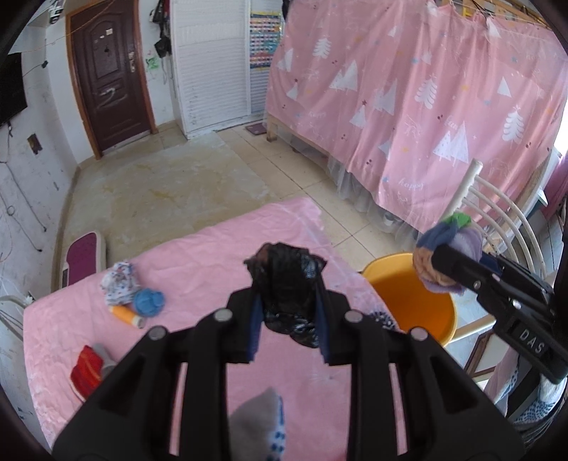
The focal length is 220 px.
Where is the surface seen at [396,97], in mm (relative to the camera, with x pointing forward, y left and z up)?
(914, -582, 675)

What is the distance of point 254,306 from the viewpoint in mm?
85

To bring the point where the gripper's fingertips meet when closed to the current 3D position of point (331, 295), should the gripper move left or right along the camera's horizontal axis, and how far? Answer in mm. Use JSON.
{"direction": "right", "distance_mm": 19}

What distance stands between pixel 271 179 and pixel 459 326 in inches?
64.14

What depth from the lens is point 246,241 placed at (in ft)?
0.918

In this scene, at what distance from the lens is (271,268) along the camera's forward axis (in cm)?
9.1

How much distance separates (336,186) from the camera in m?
1.577

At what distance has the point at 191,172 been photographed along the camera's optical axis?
1.644 meters

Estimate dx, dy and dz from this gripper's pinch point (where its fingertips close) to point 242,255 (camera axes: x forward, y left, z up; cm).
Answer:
(13.6, 5.5, -0.4)

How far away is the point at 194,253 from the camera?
26.9 centimetres

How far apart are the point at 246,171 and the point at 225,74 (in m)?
1.138

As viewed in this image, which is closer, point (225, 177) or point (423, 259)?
point (423, 259)

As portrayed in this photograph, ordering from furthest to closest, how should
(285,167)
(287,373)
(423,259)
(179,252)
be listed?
1. (285,167)
2. (179,252)
3. (287,373)
4. (423,259)

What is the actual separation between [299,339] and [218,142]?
2173 millimetres

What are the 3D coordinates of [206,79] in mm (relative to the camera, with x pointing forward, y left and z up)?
(1692, 793, 1411)

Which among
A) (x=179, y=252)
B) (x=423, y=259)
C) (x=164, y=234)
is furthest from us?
(x=164, y=234)

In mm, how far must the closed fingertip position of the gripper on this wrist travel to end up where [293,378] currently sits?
126

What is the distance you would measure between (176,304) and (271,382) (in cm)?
13.9

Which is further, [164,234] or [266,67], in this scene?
[266,67]

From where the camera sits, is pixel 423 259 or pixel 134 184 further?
pixel 134 184

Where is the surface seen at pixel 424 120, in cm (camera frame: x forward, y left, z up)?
(87.5, -71.0, 53.6)

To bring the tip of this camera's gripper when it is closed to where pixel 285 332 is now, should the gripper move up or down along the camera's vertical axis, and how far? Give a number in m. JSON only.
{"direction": "down", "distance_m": 0.023}

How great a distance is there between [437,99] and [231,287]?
1.202 m

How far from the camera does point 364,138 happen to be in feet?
3.804

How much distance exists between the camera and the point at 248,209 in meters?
1.392

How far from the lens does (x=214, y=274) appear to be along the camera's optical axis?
0.822ft

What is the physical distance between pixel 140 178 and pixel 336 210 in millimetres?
1659
